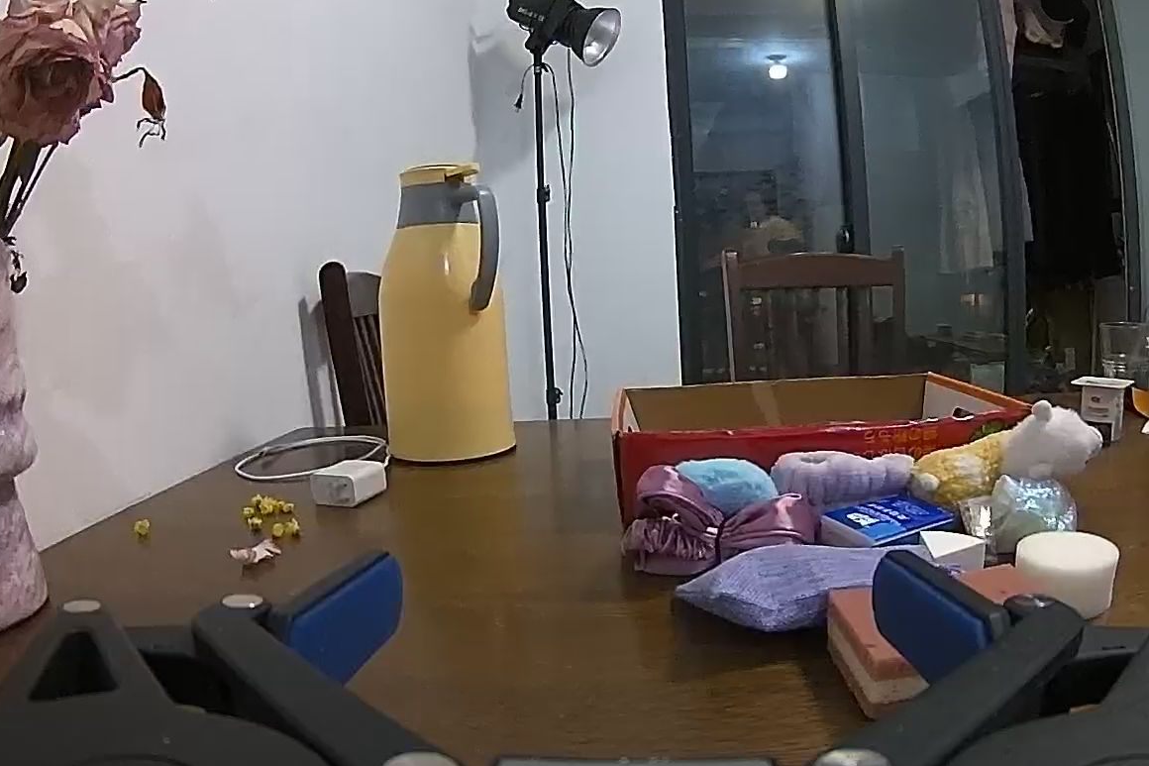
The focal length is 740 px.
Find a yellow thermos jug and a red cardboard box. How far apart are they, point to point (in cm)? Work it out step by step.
Yellow thermos jug: at (442, 306), depth ≈ 72.5 cm
Red cardboard box: at (645, 435), depth ≈ 51.9 cm
Gap across the image ≈ 23.0 cm
Depth gap = 72.5 − 51.9 = 20.6 cm
Distance = √(gap across the image² + depth gap²) = √(23.0² + 20.6²) = 30.9 cm
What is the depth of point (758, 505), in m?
0.429
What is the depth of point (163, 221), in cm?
66.6
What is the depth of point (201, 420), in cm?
74.6
